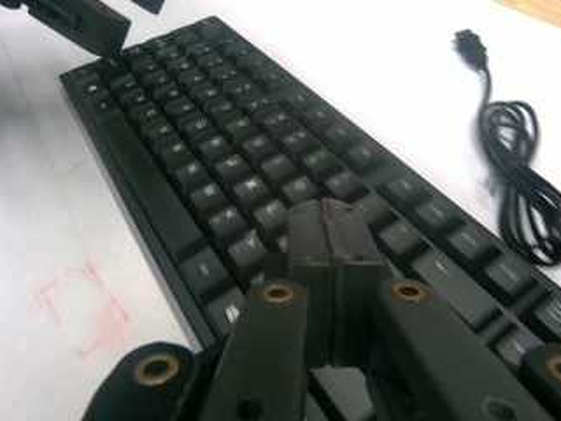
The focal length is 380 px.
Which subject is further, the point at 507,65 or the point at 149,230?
the point at 507,65

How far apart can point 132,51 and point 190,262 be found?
0.186 metres

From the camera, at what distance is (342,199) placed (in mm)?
178

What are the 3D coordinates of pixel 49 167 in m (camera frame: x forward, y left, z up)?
(0.230, 0.139, 0.026)

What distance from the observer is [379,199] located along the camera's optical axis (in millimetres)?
175

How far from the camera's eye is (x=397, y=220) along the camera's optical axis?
169 mm

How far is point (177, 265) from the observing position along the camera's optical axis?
0.165 metres

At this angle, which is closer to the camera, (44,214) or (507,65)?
(44,214)

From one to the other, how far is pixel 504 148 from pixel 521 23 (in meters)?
0.179

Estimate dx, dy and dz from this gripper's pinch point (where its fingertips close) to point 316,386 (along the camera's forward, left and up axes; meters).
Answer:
(0.018, -0.002, -0.054)

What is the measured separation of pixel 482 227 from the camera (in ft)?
0.543

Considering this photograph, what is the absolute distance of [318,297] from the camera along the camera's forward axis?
77 mm

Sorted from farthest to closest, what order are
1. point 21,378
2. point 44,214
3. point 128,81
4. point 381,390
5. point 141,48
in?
1. point 141,48
2. point 128,81
3. point 44,214
4. point 21,378
5. point 381,390

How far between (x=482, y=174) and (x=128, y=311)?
198 mm

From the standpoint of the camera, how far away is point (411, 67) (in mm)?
279

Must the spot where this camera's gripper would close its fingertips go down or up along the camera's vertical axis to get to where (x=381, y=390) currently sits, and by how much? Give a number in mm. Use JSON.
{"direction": "down", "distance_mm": 27}

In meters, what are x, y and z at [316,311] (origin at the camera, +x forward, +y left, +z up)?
(0.077, -0.007, -0.020)

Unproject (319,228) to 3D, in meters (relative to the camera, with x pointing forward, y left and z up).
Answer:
(0.090, -0.009, -0.004)

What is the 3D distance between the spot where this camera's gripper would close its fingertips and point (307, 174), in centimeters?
8.4

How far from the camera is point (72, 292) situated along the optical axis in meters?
0.178

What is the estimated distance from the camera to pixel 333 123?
21.1cm

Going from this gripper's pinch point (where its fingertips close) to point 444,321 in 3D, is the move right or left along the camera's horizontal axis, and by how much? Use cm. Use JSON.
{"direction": "right", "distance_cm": 1.6}

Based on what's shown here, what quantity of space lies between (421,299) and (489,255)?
0.107 m

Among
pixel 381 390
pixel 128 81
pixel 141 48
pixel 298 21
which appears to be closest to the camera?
pixel 381 390

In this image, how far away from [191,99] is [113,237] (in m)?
0.098

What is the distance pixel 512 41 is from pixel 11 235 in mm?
371

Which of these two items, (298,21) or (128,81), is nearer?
(128,81)
